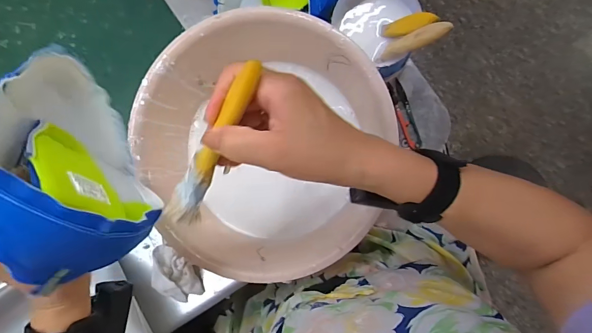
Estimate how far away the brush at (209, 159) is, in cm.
27.6
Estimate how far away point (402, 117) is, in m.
0.498
